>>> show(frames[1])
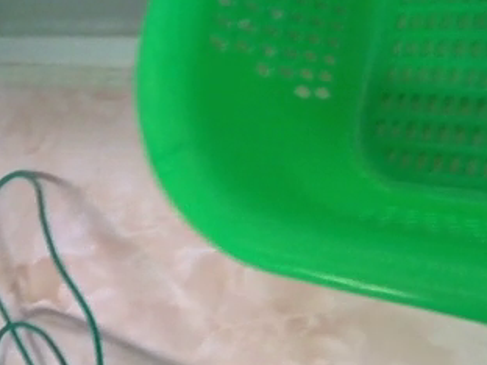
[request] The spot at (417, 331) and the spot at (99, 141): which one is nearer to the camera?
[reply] the spot at (417, 331)
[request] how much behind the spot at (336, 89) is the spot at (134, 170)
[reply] 67 millimeters
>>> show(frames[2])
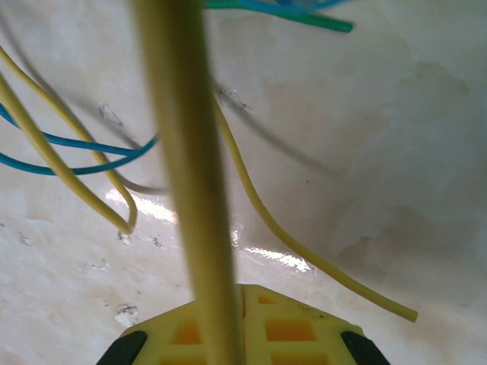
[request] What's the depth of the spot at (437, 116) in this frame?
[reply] 100 millimeters
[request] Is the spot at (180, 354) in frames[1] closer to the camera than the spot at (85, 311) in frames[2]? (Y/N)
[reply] N
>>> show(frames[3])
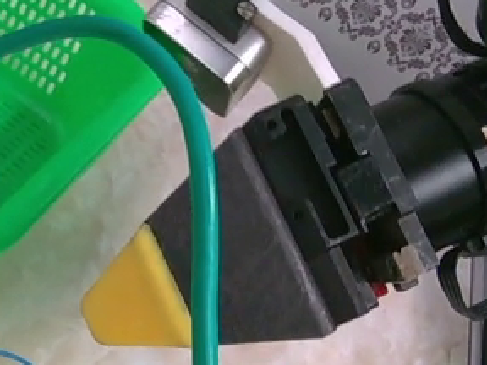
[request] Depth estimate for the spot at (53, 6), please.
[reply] 428 millimeters
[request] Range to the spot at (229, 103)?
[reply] 232 millimeters
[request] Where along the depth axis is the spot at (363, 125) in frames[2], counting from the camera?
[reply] 105 millimeters
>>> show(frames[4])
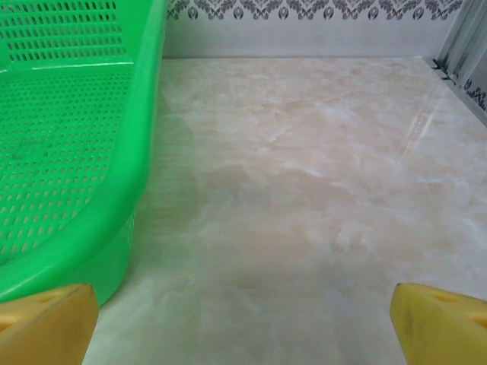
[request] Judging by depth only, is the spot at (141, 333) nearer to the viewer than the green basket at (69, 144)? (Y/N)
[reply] Y
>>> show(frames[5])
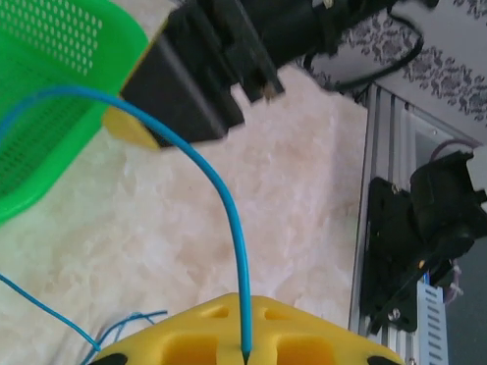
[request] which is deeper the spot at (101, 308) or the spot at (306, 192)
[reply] the spot at (306, 192)
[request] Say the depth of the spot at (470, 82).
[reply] 623 millimeters
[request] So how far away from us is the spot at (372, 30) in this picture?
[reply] 600 millimeters
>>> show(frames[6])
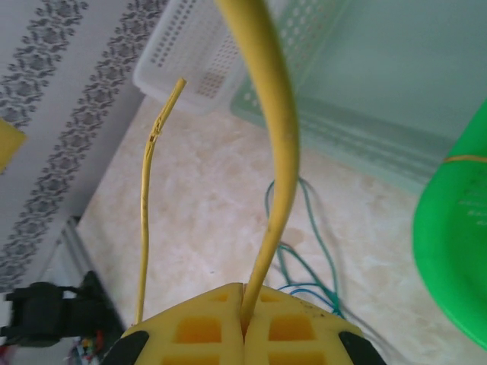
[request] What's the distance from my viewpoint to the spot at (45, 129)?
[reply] 649 millimeters
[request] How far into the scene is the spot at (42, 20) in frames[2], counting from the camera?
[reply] 119 millimeters
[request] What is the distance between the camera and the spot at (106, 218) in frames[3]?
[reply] 427 millimeters
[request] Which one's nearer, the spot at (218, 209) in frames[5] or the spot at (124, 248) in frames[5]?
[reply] the spot at (124, 248) in frames[5]
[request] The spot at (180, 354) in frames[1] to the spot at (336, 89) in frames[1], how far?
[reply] 138 millimeters
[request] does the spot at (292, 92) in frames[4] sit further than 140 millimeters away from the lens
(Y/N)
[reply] Y
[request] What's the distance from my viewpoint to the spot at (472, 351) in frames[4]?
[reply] 63 millimeters
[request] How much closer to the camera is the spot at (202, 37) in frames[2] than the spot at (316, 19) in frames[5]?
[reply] 91 millimeters
